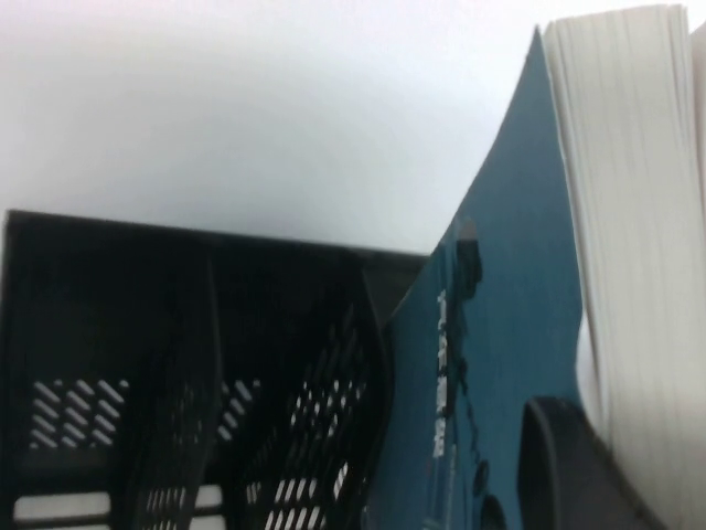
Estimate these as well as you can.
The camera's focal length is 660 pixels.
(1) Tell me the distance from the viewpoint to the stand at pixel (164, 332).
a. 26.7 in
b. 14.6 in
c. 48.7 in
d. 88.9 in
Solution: b. 14.6 in
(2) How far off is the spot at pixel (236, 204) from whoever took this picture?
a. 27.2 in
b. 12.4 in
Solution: b. 12.4 in
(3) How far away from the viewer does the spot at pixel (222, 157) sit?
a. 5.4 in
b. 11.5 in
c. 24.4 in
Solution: b. 11.5 in
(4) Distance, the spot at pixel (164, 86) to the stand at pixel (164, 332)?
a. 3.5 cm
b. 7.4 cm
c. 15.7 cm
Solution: c. 15.7 cm
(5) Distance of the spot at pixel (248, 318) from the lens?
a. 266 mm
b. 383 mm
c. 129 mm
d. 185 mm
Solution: b. 383 mm
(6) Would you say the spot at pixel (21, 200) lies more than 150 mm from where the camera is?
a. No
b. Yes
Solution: b. Yes
